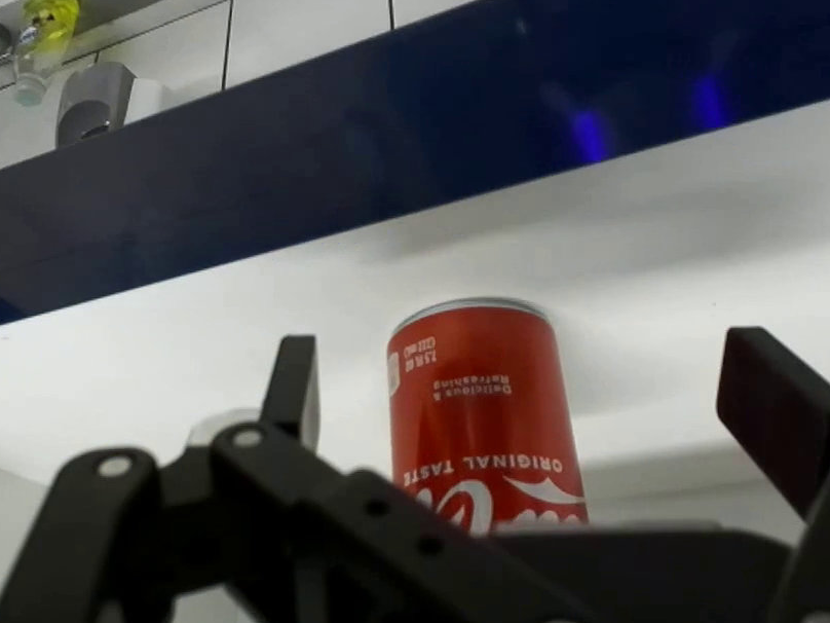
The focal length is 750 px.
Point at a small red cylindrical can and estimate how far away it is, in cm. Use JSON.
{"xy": [487, 467], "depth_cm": 20.8}
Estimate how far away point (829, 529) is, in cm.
8.6
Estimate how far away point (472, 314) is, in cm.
23.5
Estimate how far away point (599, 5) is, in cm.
20.1
